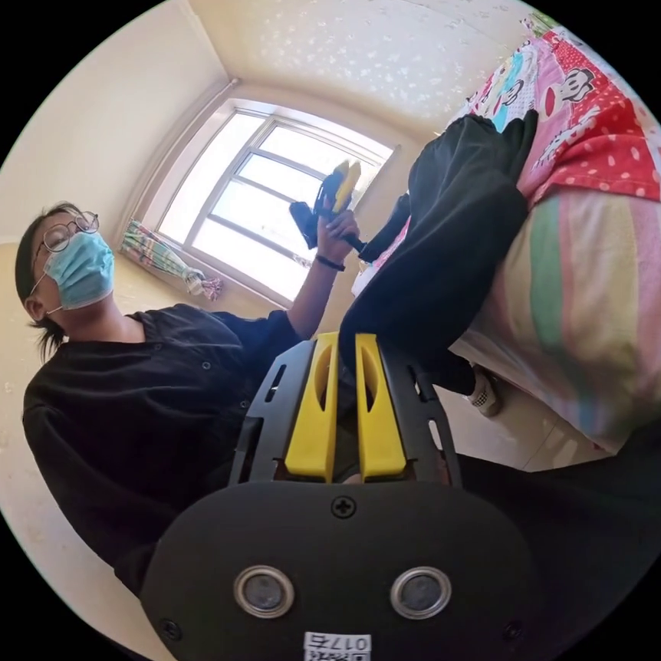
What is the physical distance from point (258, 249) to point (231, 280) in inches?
15.21

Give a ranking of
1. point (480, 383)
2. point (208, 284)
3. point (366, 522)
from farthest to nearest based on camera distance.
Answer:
point (208, 284) → point (480, 383) → point (366, 522)

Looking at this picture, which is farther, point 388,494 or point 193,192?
point 193,192

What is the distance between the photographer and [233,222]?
183.4 cm

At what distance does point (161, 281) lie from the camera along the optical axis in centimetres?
165.1

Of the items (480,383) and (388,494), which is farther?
(480,383)

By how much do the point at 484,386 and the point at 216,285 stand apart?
1920 mm

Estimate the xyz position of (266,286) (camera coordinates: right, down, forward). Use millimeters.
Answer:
(-585, -402, 1895)

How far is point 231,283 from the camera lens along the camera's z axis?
1757 mm

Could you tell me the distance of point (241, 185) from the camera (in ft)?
5.81

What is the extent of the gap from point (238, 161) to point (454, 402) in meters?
2.71

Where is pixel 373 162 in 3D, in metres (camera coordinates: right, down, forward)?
(0.390, -1.656, 1.716)

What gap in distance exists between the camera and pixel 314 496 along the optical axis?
0.04m

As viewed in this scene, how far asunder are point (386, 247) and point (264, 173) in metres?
1.78

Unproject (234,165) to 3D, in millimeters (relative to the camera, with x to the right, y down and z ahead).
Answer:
(-1003, -1690, 1711)

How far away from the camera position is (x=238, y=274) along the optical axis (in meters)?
1.87

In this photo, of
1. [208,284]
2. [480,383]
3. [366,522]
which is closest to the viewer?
[366,522]

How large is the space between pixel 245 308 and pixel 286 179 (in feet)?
4.24

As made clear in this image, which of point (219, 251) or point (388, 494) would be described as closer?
point (388, 494)

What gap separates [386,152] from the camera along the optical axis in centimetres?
155.5

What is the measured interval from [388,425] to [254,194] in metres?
2.31

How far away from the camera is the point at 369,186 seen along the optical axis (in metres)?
1.57

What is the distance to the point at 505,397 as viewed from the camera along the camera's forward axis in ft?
2.10
